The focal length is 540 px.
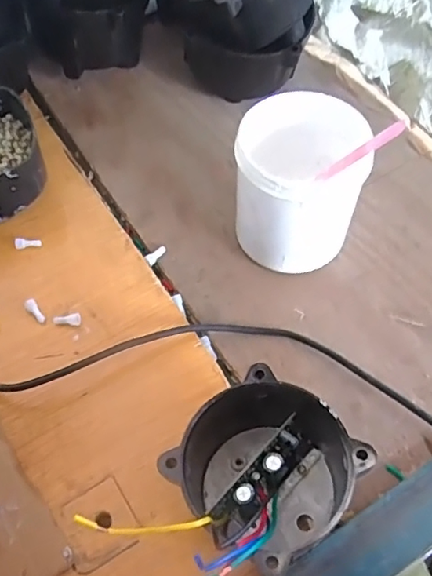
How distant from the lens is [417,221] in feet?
1.553

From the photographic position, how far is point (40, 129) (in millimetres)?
529

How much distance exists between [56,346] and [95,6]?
1.033 feet

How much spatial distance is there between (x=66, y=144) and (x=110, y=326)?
0.216m

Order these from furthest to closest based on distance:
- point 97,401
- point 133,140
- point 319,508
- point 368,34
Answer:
point 368,34, point 133,140, point 97,401, point 319,508

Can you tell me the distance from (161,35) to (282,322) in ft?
1.364

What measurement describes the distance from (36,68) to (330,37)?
0.357m

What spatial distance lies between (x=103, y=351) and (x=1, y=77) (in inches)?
12.17

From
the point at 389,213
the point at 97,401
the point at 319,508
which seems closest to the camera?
the point at 319,508

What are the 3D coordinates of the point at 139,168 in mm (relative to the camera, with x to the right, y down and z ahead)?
(-71, -112, 509)

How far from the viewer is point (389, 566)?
31.6 centimetres

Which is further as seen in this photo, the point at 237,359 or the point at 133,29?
the point at 133,29

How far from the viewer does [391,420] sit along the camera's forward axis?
0.375 metres

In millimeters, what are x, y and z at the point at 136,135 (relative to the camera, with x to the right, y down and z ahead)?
(-79, -150, 534)

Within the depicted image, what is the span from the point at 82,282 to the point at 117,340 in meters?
0.061

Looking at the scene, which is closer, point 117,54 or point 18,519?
point 18,519

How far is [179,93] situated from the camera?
22.27 inches

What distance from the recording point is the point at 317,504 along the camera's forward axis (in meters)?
0.324

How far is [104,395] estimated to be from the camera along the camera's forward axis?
1.251ft

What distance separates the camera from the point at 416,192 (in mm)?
494

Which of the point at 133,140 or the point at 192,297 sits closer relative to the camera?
the point at 192,297

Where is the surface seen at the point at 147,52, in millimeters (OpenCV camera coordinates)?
(-82, -278, 648)

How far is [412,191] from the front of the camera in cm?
49.5
